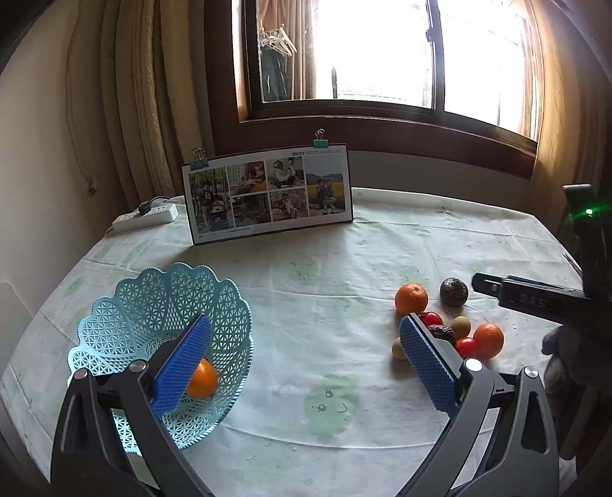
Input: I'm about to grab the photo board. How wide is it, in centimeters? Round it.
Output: 14 cm
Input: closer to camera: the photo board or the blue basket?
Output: the blue basket
